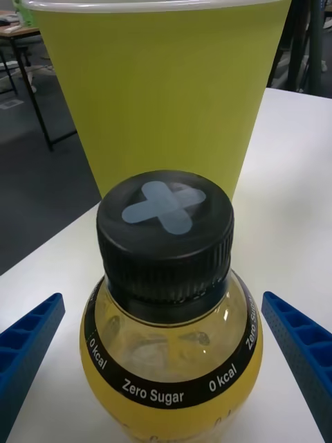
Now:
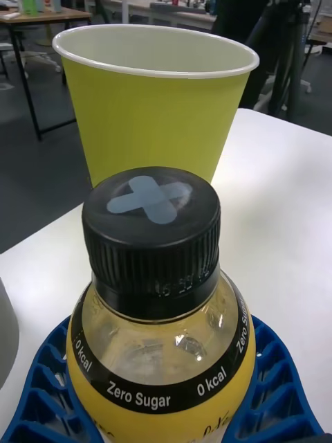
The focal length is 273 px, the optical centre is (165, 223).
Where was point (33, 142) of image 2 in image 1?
[45, 153]
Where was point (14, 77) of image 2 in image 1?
[22, 93]
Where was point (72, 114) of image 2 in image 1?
hidden
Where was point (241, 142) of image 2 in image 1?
[265, 124]
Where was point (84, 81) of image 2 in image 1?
[65, 40]
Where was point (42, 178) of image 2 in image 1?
[56, 188]
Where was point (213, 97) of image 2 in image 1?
[246, 41]
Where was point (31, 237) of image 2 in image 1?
[32, 254]
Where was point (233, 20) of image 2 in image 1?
out of view
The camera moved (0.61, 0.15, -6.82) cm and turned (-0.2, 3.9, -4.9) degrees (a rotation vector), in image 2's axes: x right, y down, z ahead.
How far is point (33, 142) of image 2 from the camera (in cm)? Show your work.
Same point in image 1: (45, 153)
Lens distortion: small
With the camera's turn undone = (45, 153) rotated by (0.2, -3.9, 4.9) degrees = (29, 139)
Disparity in x = 29 - 33 = -4 px, too small to triangulate
Depth by eye ≈ 192.6 cm
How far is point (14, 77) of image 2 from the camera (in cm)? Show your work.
Same point in image 1: (22, 93)
Lens distortion: small
With the camera's turn undone = (22, 93) rotated by (0.2, -3.9, 4.9) degrees = (10, 74)
Disparity in x = 10 - 14 = -4 px, too small to triangulate
Depth by eye ≈ 281.8 cm
